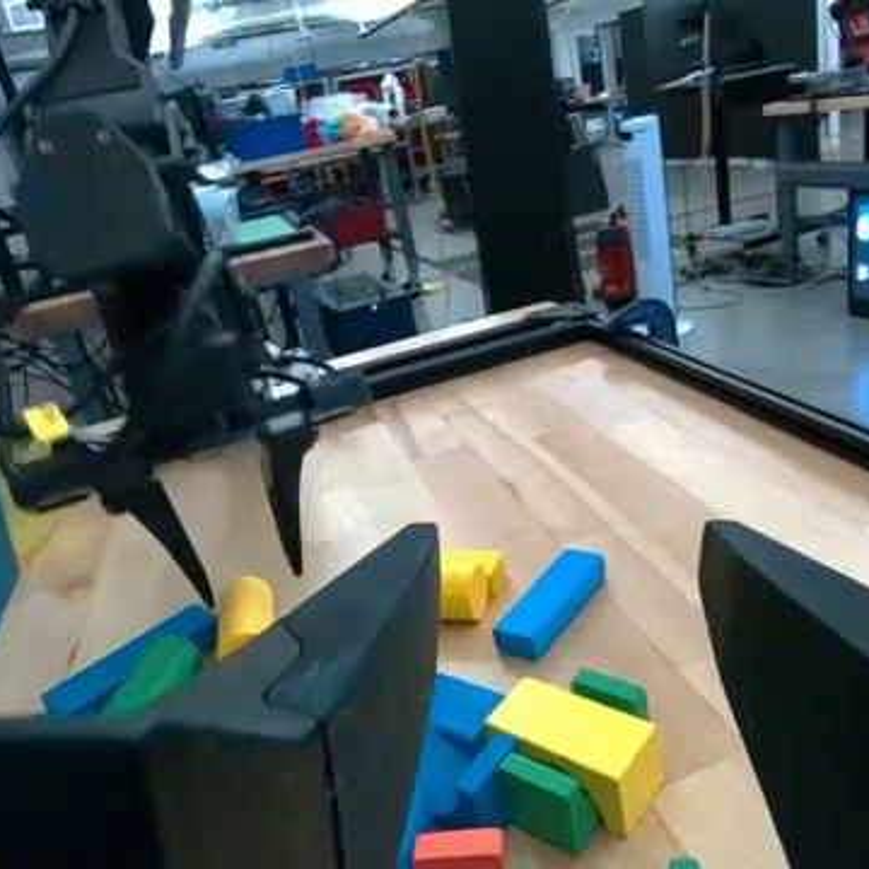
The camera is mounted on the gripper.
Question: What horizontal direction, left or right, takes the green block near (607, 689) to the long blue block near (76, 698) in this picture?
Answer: Left

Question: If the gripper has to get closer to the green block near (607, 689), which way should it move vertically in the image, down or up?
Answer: Down

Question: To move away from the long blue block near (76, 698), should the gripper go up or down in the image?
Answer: Up

